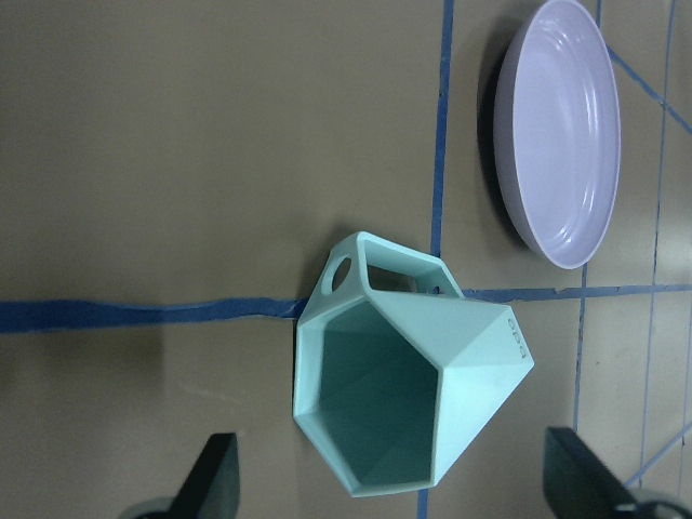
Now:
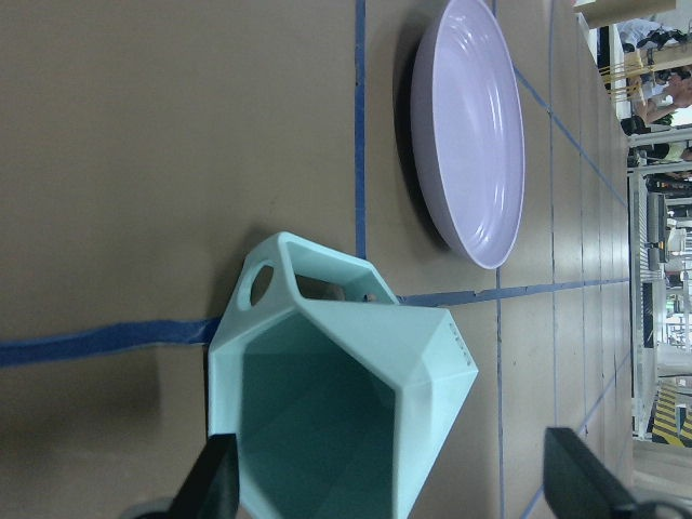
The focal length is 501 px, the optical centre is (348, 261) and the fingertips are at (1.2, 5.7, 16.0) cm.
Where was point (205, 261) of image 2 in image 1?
[297, 252]
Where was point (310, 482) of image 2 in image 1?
[374, 440]
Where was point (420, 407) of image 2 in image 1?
[462, 389]
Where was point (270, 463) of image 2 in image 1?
[343, 420]
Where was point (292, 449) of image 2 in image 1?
[362, 412]
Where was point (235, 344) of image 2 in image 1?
[317, 321]
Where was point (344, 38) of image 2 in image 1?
[429, 52]
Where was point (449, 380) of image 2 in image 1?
[497, 368]
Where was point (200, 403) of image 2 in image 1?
[289, 366]
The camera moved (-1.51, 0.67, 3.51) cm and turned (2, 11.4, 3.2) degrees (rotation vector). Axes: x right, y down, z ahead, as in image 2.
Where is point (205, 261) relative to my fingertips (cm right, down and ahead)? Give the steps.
Match in image 1: (297, 252)
Lens distortion: small, but the parallax is too slight for a reliable depth
Estimated depth: about 18.5 cm
Right of the camera = (x - centre x) * depth / focal length = (205 - 348) * 18.5 / 501 = -5.3 cm
Down from the camera = (y - centre y) * depth / focal length = (261 - 261) * 18.5 / 501 = 0.0 cm
From the fingertips = (right, down, depth) - fingertips = (-5.3, 0.0, 18.5) - (1.2, 5.7, 16.0) = (-6.5, -5.7, 2.5) cm
Is that point where the fingertips would close? no
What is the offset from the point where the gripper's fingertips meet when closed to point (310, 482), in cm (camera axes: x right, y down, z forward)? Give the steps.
Match in image 1: (374, 440)
Lens distortion: small
Without the rotation = (374, 440) rotated by (-2, -11.4, -3.2) degrees = (284, 463)
Disparity in x = 284 - 310 = -26 px
Pixels from centre = 284 - 348 = -64 px
Depth = (focal length * move right - pixels from centre * move ahead) / disparity = (501 * (-1.51) - (-64) * 3.51) / (-26) = (-756.51 - (-224.64)) / (-26) = -531.87 / (-26) = 20.5 cm
Right of the camera = (x - centre x) * depth / focal length = (310 - 348) * 20.5 / 501 = -1.6 cm
Down from the camera = (y - centre y) * depth / focal length = (482 - 261) * 20.5 / 501 = 9.0 cm
From the fingertips = (right, down, depth) - fingertips = (-1.6, 9.0, 20.5) - (1.2, 5.7, 16.0) = (-2.8, 3.3, 4.5) cm
Is that point where the fingertips would close? no
